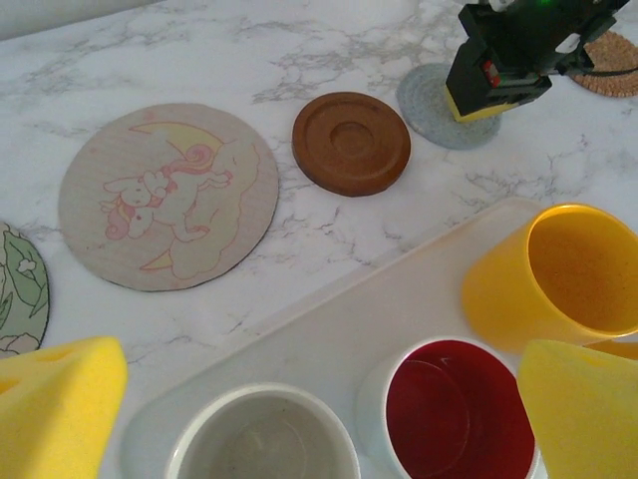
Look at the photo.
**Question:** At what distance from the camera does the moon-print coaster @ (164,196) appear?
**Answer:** 32.4 centimetres, roughly.

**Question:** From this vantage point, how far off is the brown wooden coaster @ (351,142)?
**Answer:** 35.8 centimetres.

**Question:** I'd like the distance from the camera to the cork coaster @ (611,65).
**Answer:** Estimated at 43.9 centimetres.

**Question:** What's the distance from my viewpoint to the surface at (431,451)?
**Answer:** Depth: 25.5 centimetres.

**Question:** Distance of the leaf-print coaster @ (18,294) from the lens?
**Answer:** Its depth is about 28.1 centimetres.

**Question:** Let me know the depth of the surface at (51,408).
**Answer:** Depth: 7.1 centimetres.

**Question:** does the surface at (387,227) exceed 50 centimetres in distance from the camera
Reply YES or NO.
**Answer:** NO.

